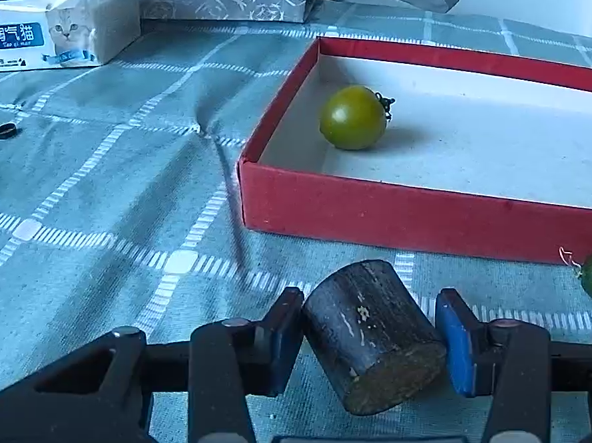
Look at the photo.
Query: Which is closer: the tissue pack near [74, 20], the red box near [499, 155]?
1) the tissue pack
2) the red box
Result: 2)
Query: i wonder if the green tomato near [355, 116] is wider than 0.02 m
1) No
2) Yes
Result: 2)
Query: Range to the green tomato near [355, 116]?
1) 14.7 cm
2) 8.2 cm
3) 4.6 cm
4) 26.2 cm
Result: 4)
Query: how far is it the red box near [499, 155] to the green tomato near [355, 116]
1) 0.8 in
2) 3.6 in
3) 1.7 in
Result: 2)
